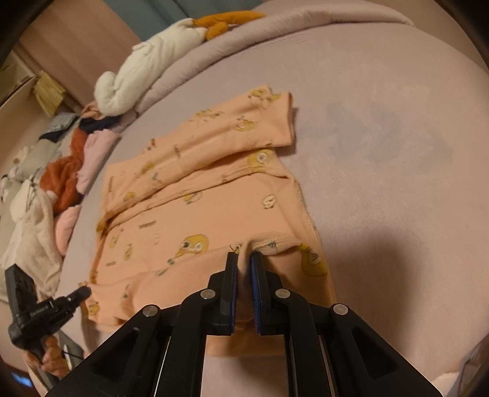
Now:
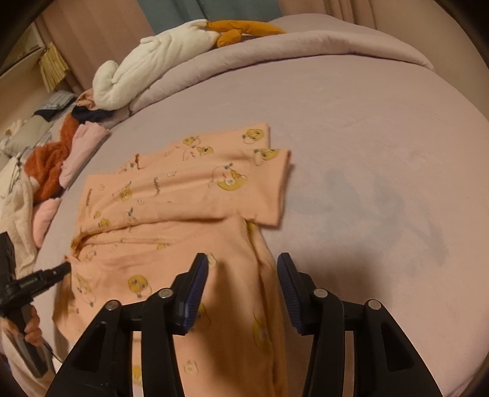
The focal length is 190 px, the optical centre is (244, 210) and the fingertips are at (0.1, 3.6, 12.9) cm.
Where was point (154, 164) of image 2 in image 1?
[171, 139]
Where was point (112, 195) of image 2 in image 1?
[134, 175]
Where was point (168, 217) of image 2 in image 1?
[192, 167]
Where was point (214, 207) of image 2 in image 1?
[233, 142]
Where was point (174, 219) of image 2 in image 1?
[198, 168]
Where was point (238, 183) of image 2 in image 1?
[251, 126]
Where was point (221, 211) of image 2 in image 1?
[240, 143]
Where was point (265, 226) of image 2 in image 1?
[281, 150]
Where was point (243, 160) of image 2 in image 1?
[252, 110]
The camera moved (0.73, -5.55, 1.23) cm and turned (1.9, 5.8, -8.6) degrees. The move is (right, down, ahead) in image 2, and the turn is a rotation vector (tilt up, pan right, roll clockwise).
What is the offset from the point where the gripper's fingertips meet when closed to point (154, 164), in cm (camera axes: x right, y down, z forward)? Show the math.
Match in image 1: (171, 139)
Lens distortion: too large to triangulate
Depth by eye ≈ 25.6 cm
Right of the camera ≈ -13.5 cm
Down from the camera ≈ -6.9 cm
From the fingertips = (right, down, depth) − fingertips = (-13.5, -6.9, 25.6) − (0.1, 3.6, 12.9) = (-13.6, -10.5, 12.7) cm
Between the fingers? no
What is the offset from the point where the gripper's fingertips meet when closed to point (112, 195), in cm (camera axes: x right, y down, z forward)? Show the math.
Match in image 1: (134, 175)
Lens distortion: too large to triangulate
Depth by eye ≈ 24.0 cm
Right of the camera ≈ -20.4 cm
Down from the camera ≈ -2.3 cm
From the fingertips = (right, down, depth) − fingertips = (-20.4, -2.3, 24.0) − (0.1, 3.6, 12.9) = (-20.5, -5.9, 11.1) cm
Between the fingers? no
